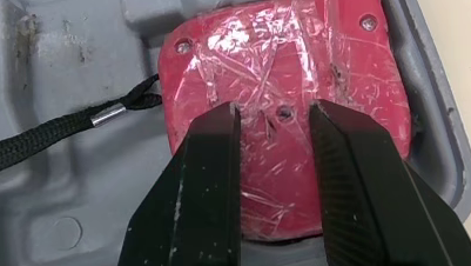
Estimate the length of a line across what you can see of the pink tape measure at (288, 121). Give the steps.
Actual size ≈ 5.6 cm
Edges: (266, 1), (309, 236)
Apparent size = √((309 - 266)² + (236 - 1)²) = 239 px
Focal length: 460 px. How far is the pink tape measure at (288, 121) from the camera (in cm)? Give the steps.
Depth = focal length × actual size / apparent size = 460 × 5.6 / 239 = 10.8 cm
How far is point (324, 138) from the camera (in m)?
0.089
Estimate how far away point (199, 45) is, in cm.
11.3
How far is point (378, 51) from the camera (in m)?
0.110
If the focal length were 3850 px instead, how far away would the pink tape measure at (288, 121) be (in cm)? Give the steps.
Depth = focal length × actual size / apparent size = 3850 × 5.6 / 239 = 90.2 cm
